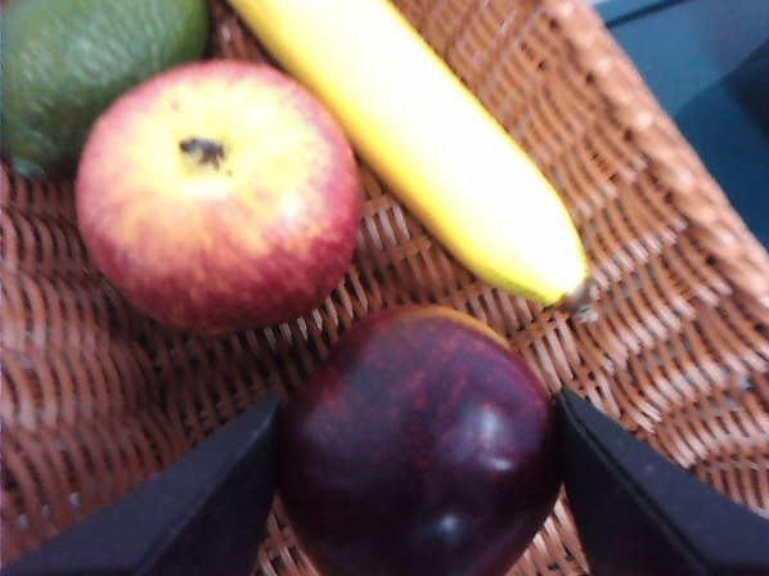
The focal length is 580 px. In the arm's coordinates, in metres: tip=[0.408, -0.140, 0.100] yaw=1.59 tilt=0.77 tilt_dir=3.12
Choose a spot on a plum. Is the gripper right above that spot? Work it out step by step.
Plum: at (418, 442)
Spot straight below the gripper: (425, 408)
Error right in the picture ≈ -0.002 m
Error up in the picture ≈ -0.009 m
Picture right, in the arm's axes = (cos(yaw), sin(yaw)) = (cos(1.59), sin(1.59)) = (-0.019, 1.000)
Picture up, in the arm's axes = (-sin(yaw), cos(yaw)) = (-1.000, -0.019)
Move = error right × picture right + error up × picture up = -0.002 × (-0.019, 1.000) + (-0.009) × (-1.000, -0.019) = (0.009, -0.002) m
Target = tip + move = (0.408, -0.140) + (0.009, -0.002) = (0.417, -0.142) m
Length of the move = √(0.009² + (-0.002)²) = 0.009 m
Lined up (within 0.02 m)? 0.009 < 0.02, so yes
